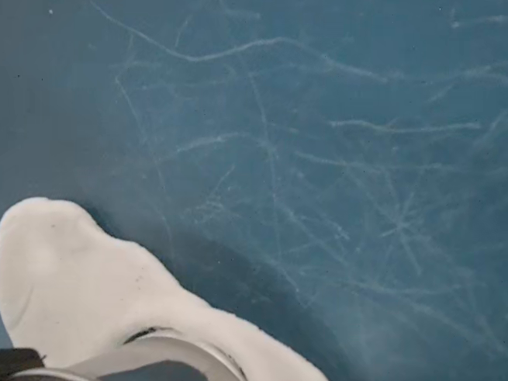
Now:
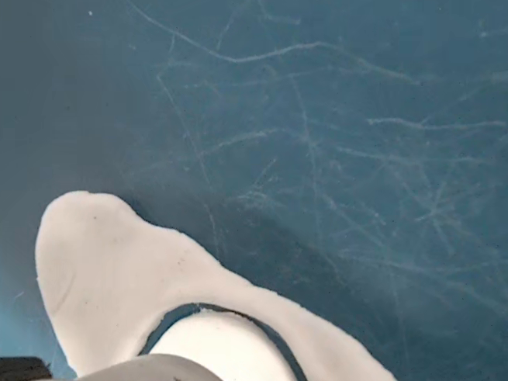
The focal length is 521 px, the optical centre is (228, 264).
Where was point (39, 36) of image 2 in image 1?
[3, 38]
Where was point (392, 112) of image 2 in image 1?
[355, 114]
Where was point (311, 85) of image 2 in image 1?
[271, 86]
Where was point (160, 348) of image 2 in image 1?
hidden
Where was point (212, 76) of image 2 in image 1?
[170, 77]
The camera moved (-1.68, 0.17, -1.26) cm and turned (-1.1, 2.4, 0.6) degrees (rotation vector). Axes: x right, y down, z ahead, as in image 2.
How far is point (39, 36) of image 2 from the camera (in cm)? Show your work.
In image 1: (3, 38)
Lens distortion: small, but non-square pixels can throw off triangulation
Estimated depth ≈ 17.8 cm
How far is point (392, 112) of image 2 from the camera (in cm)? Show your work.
In image 1: (355, 114)
Lens distortion: small, but non-square pixels can throw off triangulation
Estimated depth ≈ 12.4 cm
